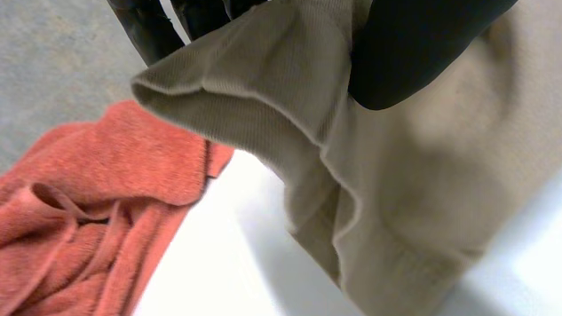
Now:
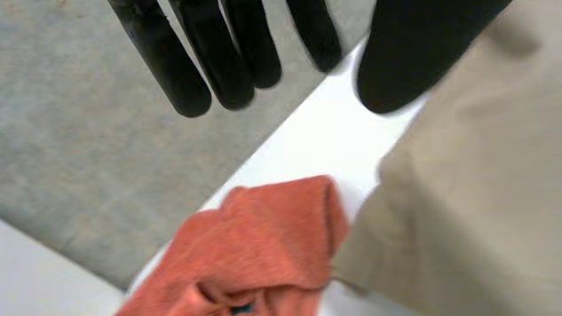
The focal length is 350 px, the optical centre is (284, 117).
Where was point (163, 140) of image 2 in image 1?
[67, 65]
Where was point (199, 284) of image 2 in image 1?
[39, 185]
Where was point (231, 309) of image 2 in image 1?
[80, 220]
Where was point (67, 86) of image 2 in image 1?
out of view
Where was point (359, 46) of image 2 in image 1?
out of view
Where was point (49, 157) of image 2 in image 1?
out of view
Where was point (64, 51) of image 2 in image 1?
out of view
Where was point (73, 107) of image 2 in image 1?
out of view
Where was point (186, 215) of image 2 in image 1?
hidden
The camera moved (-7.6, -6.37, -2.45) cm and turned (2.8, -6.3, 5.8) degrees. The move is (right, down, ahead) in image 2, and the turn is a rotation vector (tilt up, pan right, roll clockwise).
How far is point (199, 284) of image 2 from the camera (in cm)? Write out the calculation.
Match in image 1: (39, 185)
Lens distortion: small
Without the rotation = (39, 185) rotated by (-2.8, 6.3, -5.8) degrees = (98, 219)
Disparity in x = 98 − 199 = -101 px
Pixels from centre = 98 − 284 = -186 px
Depth = (focal length × move right − pixels from centre × move ahead) / disparity = (350 × (-7.6) − (-186) × (-2.45)) / (-101) = (-2660 − 455.7) / (-101) = -3115.7 / (-101) = 30.8 cm
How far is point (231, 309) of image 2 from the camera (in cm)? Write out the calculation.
Match in image 1: (80, 220)
Lens distortion: small
Without the rotation = (80, 220) rotated by (-2.8, 6.3, -5.8) degrees = (137, 250)
Disparity in x = 137 − 231 = -94 px
Pixels from centre = 137 − 284 = -147 px
Depth = (focal length × move right − pixels from centre × move ahead) / disparity = (350 × (-7.6) − (-147) × (-2.45)) / (-94) = (-2660 − 360.15) / (-94) = -3020.15 / (-94) = 32.1 cm
